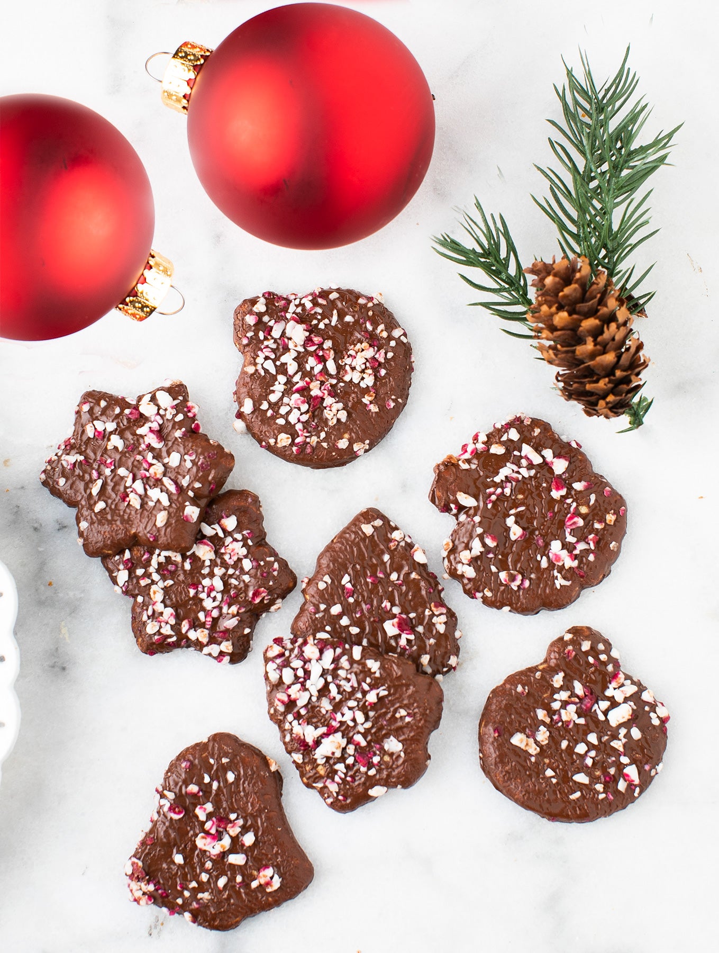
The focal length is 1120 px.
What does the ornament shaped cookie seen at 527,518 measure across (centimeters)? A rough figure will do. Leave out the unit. 5
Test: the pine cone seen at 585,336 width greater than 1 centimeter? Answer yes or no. yes
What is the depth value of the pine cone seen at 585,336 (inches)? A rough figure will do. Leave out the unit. 12
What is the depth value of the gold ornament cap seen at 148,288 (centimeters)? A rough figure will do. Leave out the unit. 29
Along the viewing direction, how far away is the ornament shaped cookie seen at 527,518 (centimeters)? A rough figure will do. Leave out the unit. 33
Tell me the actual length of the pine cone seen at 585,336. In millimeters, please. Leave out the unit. 45
